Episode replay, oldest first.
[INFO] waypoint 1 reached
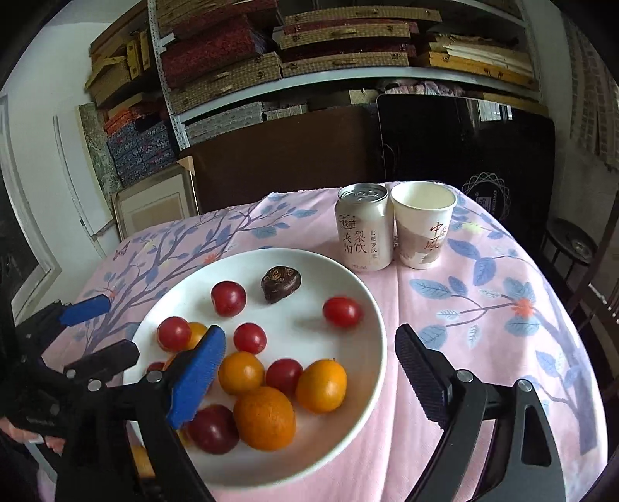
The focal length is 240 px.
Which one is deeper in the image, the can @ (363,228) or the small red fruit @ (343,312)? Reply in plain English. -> The can.
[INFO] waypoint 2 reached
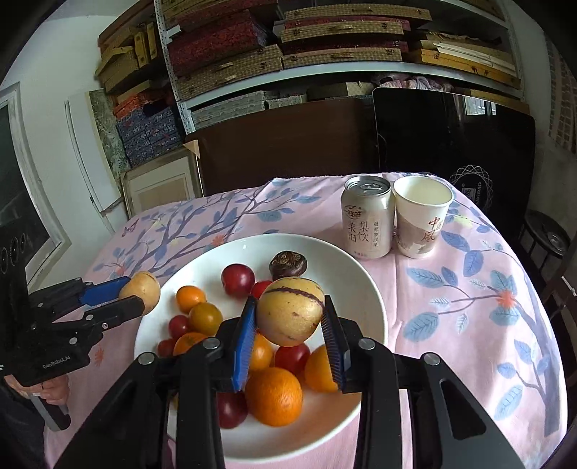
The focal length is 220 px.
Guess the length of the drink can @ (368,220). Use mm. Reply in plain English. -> Roughly 100 mm.
